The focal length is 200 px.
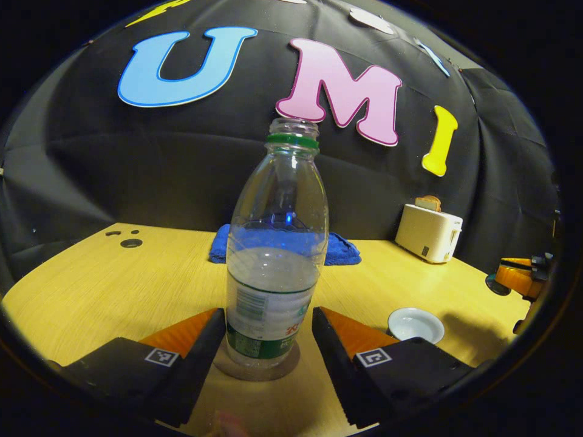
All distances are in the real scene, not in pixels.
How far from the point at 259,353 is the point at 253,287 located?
75mm

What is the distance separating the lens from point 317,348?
174 millimetres

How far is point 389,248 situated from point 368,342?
21.18 inches

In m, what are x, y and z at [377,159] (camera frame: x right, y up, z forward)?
(0.235, 0.177, 0.465)

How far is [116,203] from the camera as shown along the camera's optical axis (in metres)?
0.34

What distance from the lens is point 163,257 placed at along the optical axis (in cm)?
30.9

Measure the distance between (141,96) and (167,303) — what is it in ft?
1.52

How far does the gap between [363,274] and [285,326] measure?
1.043 ft

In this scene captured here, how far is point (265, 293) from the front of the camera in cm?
9.9

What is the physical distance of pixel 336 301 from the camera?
0.28 metres

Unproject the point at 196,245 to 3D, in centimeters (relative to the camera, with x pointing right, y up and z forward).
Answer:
(-20.7, -6.8, 38.5)

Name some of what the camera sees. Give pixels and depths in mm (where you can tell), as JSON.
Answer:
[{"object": "white toaster", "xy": [428, 230], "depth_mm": 480}, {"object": "folded blue towel", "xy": [344, 250], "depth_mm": 442}, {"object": "water bottle", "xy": [274, 254]}, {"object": "round coaster", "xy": [255, 374]}, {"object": "wooden table", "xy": [118, 286], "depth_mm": 189}, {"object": "open teacup", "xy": [416, 325]}]

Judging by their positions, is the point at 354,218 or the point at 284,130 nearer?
the point at 284,130

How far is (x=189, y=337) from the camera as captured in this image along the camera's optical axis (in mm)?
89

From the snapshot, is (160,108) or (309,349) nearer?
(309,349)

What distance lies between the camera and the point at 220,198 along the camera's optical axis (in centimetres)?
41.7

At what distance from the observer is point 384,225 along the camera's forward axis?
58.2 centimetres
